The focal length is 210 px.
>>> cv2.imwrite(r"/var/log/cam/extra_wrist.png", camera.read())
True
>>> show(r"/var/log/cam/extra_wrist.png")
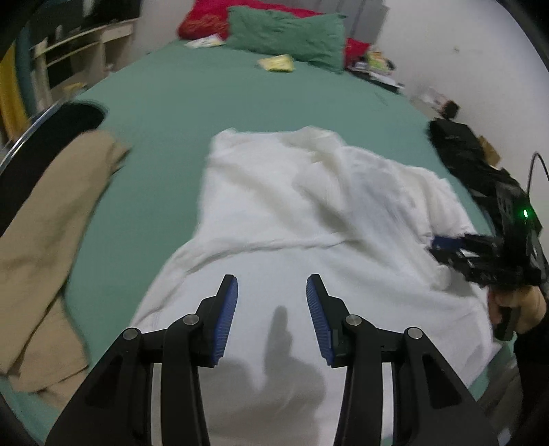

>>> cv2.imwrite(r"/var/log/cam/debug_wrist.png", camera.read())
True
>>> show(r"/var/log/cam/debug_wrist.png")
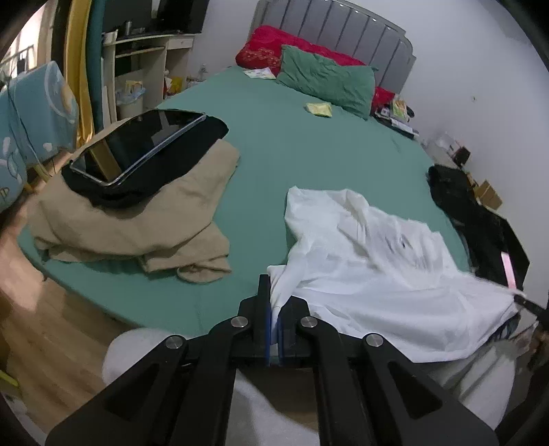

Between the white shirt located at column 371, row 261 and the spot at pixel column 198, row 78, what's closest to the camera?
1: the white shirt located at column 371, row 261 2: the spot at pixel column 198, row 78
1
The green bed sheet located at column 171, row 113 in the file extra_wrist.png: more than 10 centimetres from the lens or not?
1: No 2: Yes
2
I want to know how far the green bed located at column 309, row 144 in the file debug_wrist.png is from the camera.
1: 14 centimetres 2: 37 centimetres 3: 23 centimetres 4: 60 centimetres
4
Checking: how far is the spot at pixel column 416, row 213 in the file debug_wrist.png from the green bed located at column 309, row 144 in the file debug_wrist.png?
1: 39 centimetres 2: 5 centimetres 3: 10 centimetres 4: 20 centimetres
1
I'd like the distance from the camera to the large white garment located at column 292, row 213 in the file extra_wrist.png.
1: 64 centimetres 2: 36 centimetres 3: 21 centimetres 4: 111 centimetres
3
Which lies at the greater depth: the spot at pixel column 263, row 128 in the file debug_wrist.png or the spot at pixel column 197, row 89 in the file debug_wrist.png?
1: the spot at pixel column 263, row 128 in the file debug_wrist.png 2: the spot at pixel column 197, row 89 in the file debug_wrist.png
2
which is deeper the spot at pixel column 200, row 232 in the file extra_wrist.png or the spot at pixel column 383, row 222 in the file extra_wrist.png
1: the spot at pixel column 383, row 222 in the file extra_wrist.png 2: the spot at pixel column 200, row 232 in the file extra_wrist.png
1
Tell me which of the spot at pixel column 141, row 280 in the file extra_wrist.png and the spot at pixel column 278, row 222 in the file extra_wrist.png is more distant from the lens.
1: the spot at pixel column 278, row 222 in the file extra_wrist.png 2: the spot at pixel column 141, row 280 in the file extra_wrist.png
1
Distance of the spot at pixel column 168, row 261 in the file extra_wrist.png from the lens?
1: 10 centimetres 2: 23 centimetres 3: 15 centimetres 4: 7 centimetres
3
